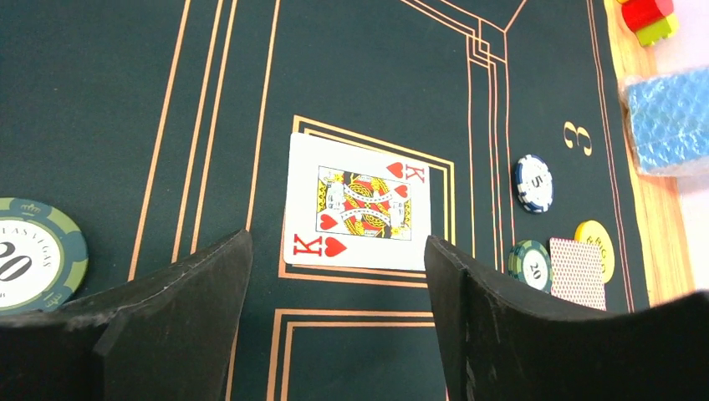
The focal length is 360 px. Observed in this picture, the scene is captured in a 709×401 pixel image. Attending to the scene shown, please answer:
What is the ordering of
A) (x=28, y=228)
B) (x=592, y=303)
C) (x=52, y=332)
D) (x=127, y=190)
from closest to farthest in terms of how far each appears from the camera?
(x=52, y=332), (x=28, y=228), (x=127, y=190), (x=592, y=303)

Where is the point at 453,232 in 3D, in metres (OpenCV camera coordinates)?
(0.062, 0.021, 0.216)

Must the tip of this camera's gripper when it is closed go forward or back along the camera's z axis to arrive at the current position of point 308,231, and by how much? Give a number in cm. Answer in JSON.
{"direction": "forward", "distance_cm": 1.9}

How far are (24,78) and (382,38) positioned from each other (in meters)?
0.171

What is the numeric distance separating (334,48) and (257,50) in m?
0.045

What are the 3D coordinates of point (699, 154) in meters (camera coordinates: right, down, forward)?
(0.326, -0.041, 0.333)

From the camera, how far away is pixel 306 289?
0.162 metres

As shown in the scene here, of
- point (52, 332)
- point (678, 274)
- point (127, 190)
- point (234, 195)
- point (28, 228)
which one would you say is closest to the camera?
point (52, 332)

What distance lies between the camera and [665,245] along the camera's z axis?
36.8 cm

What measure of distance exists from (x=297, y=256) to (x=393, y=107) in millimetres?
105

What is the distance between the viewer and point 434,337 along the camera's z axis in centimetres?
19.4

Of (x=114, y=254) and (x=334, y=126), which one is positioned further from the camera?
(x=334, y=126)

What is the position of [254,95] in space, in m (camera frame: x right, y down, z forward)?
(-0.045, -0.048, 0.167)

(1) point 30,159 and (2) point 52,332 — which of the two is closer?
(2) point 52,332

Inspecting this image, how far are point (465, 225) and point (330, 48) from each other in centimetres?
13.1

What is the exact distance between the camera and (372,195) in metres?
0.190

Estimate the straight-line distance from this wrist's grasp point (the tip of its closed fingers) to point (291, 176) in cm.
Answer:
4.1

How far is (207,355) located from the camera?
0.105 m

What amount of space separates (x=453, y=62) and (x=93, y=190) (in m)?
0.223

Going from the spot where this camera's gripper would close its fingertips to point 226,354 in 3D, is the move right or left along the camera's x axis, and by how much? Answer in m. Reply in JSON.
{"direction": "left", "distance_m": 0.036}

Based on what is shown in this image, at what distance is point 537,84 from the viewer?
297mm

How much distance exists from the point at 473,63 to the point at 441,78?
0.040 meters

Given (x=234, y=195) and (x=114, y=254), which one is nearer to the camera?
(x=114, y=254)

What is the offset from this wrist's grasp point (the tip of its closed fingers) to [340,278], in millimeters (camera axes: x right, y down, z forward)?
(1, 20, 23)

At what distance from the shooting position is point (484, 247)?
0.745ft

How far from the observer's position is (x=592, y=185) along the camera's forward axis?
312 mm

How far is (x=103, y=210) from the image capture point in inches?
5.06
